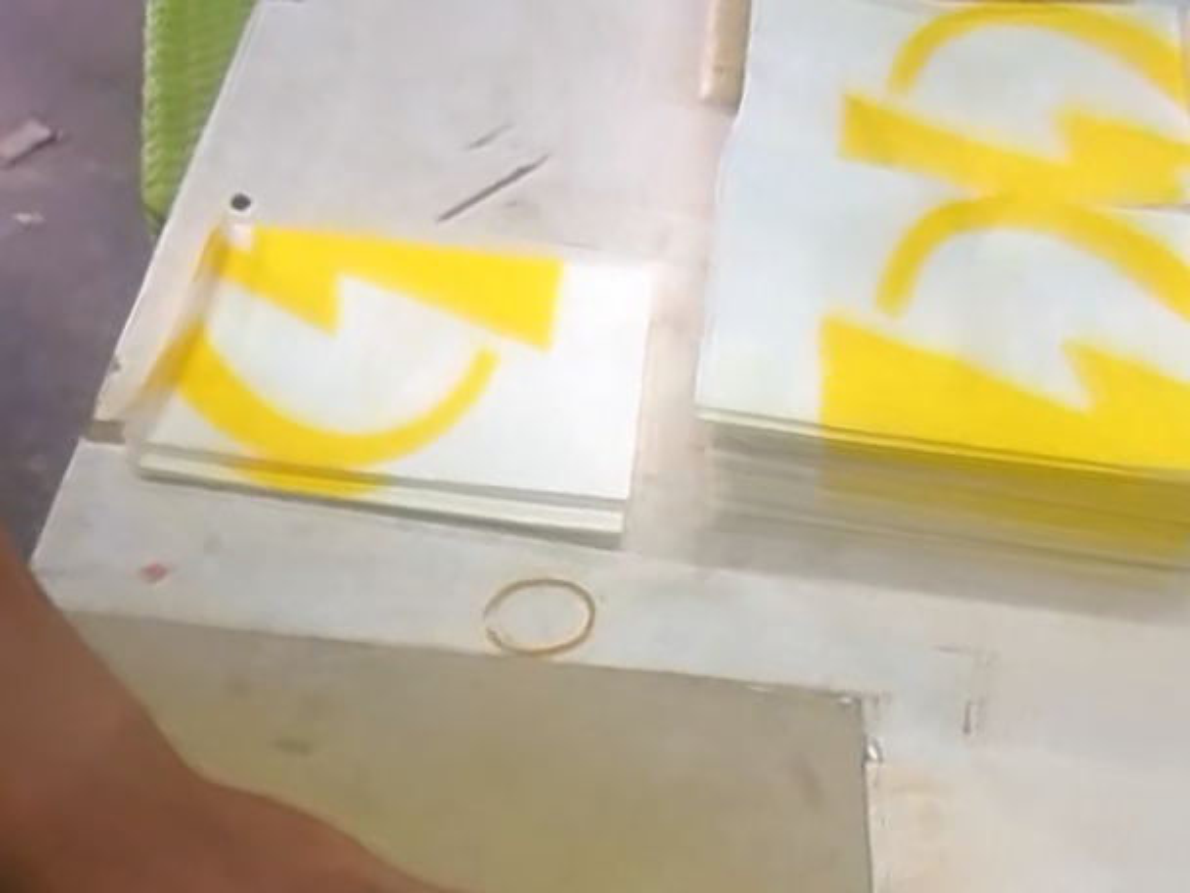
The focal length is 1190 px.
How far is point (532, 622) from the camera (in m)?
0.406
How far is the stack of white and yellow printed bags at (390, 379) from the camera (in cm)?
45.5
